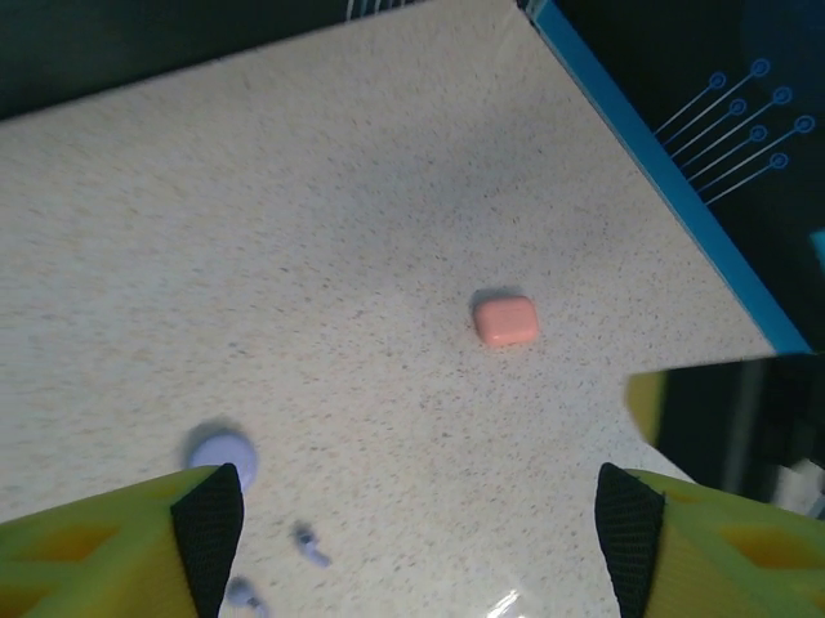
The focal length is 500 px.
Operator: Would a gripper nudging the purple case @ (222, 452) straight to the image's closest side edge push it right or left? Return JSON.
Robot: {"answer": "left"}
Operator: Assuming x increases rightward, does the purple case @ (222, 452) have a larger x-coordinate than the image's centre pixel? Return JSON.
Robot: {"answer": "no"}
